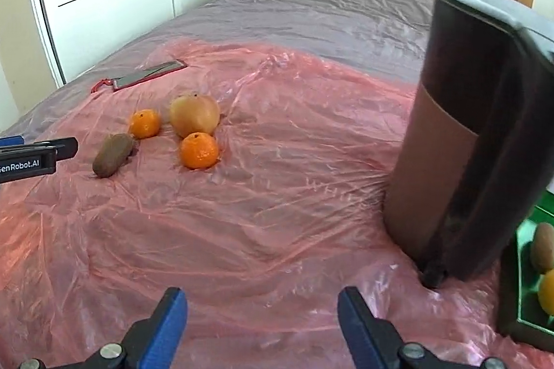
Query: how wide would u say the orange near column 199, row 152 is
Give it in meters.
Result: about 0.045 m
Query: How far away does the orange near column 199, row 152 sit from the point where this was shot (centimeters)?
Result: about 32.5 cm
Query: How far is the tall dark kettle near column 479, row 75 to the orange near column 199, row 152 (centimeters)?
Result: about 28.1 cm
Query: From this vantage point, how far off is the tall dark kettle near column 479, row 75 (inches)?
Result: about 4.8 in
